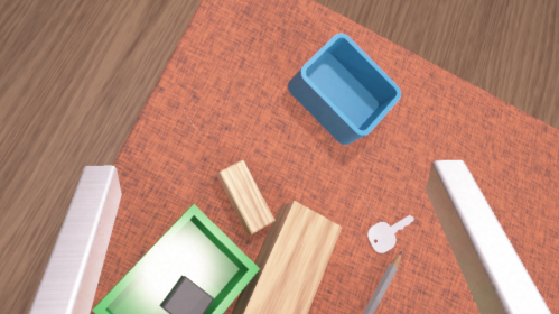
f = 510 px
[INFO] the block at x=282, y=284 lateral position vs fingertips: right 0.9 in
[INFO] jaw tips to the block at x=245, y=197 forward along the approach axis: 8.9 in
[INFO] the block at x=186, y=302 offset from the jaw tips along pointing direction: 5.5 in
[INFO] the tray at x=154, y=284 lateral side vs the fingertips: left
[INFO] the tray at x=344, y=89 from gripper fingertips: 15.8 in
